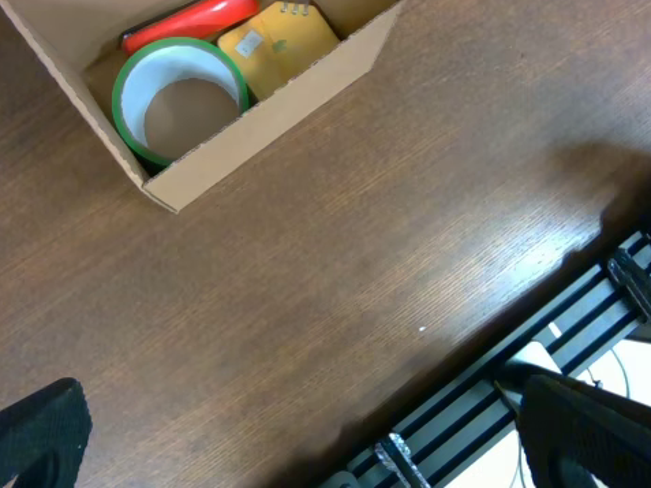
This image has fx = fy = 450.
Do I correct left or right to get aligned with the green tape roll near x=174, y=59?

left

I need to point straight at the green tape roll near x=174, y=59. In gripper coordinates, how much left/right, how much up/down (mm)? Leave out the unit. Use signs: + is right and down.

(-96, -51)

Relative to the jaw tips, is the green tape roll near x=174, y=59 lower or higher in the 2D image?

higher

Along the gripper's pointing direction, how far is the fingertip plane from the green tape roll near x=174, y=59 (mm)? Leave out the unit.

266

